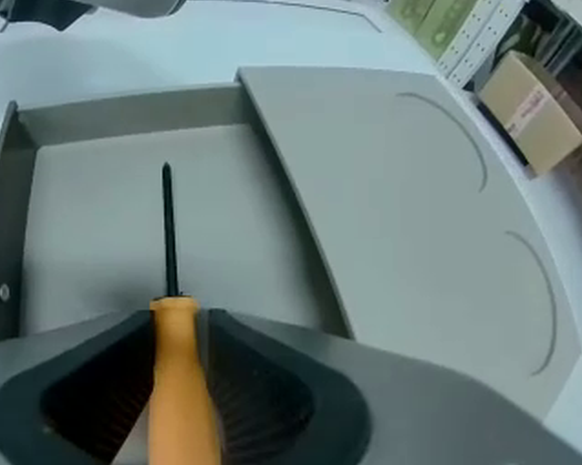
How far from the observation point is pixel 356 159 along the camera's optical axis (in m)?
0.137

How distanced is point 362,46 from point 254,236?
30.3cm

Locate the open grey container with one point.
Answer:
(126, 243)

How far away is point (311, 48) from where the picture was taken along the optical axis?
271 mm

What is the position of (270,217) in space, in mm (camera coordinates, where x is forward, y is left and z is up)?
(157, 11, 8)

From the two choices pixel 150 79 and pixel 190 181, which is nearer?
pixel 190 181

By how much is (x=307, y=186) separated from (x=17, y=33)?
0.329m

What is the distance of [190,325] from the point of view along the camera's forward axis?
0.108 meters

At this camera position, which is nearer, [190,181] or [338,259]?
[338,259]

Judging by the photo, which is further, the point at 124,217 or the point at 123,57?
the point at 123,57

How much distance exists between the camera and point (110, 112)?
0.398ft

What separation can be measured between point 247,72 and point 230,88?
1.4 centimetres

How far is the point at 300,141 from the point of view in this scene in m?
0.128

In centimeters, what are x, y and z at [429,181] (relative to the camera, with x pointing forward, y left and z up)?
(15.3, -7.6, 2.5)

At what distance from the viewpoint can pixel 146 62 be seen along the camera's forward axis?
182 millimetres

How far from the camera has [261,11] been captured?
282 millimetres

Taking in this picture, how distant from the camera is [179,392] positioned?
0.330 feet

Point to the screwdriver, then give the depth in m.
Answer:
(181, 425), 0.096 m

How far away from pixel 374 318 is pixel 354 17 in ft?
1.419
